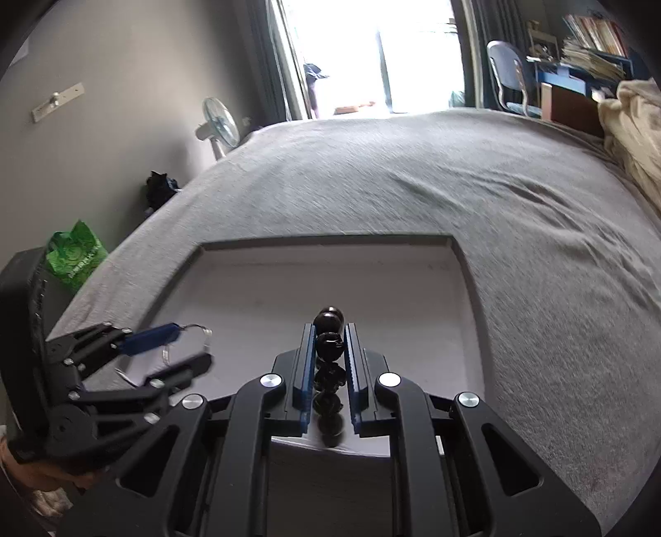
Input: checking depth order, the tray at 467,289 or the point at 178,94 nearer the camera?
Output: the tray at 467,289
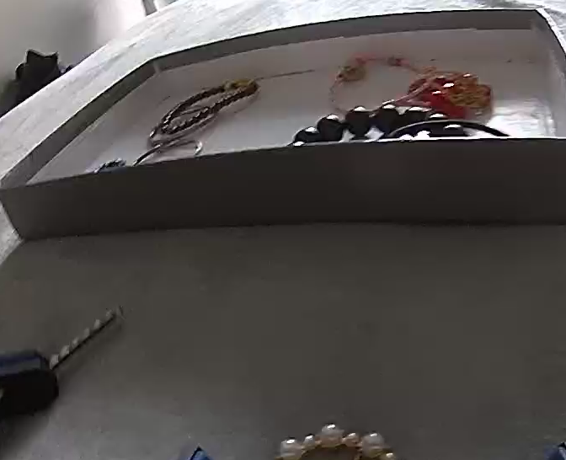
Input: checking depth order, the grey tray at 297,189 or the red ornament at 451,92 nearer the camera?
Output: the grey tray
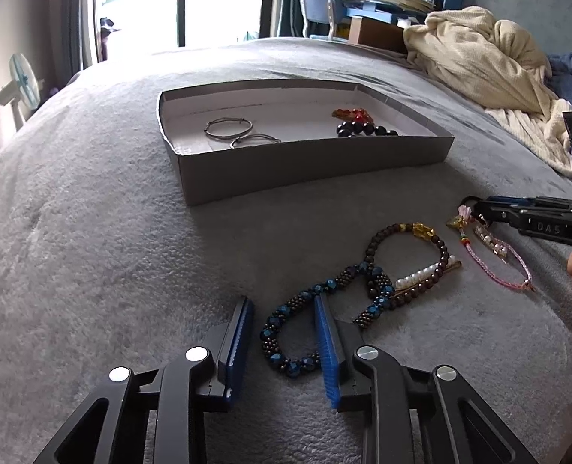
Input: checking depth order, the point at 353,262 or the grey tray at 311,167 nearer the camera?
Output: the point at 353,262
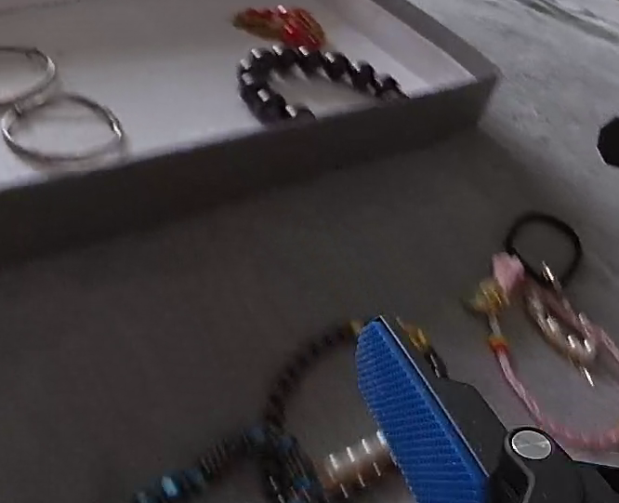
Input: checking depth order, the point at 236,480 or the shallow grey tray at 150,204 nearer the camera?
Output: the point at 236,480
